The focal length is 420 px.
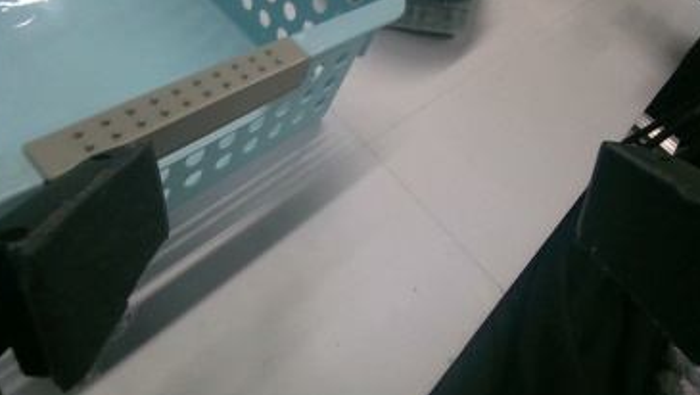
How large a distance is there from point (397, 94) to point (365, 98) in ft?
0.08

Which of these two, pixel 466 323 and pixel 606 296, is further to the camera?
pixel 606 296

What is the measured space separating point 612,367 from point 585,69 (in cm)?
25.1

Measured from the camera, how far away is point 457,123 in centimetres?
26.6

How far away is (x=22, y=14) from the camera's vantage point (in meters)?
0.20

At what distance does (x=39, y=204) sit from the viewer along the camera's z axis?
0.198 feet

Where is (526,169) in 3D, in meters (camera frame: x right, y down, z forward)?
(0.113, -0.018, 0.266)

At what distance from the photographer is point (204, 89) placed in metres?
0.11

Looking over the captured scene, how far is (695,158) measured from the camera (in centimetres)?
37.8

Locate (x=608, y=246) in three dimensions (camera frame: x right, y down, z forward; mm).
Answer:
(52, 10, 83)

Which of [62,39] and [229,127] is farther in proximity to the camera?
[62,39]

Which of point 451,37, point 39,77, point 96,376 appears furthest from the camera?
point 451,37

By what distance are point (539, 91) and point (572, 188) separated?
8.7 cm

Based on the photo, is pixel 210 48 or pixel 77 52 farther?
pixel 210 48

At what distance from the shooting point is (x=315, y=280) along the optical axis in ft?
0.60

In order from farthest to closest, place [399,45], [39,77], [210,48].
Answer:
[399,45] → [210,48] → [39,77]

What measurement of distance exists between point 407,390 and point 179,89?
14.4 centimetres

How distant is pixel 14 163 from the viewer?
3.38 inches

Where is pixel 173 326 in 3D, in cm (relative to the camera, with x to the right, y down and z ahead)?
(-6.6, 4.9, 15.5)

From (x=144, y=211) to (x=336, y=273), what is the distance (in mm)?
117

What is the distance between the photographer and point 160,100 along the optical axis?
105 mm

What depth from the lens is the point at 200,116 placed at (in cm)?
11.0

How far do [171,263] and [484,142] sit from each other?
19.5 cm
